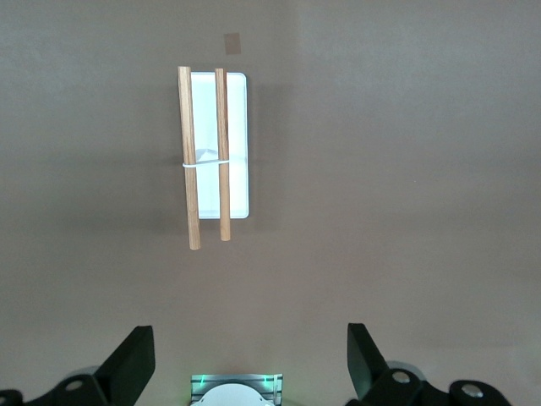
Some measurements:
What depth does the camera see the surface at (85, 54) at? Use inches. about 19.7 inches
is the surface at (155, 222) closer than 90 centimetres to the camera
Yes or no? yes
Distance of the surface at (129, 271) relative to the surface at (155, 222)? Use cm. about 11.4 centimetres
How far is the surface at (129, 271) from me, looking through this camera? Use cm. about 61.5 centimetres
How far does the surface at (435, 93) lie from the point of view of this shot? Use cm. about 54.3 centimetres
